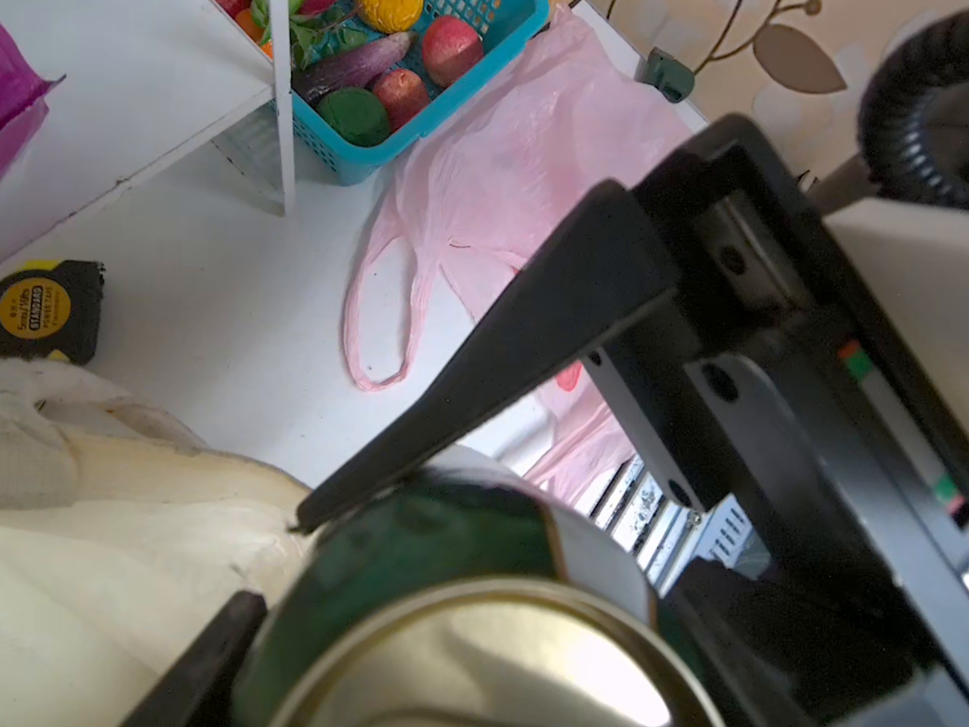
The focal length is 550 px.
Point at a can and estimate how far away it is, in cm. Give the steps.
Position in the image: (470, 649)
Edge pixels: (259, 634), (687, 634)
Size in pixels = 687 - 259 = 428 px
Physical size ≈ 5.3 cm
Distance from the camera = focal length * physical size / size in pixels = 550 * 5.3 / 428 = 6.8 cm
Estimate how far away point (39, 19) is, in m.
0.302
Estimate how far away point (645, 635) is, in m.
0.064
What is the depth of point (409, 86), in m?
0.498
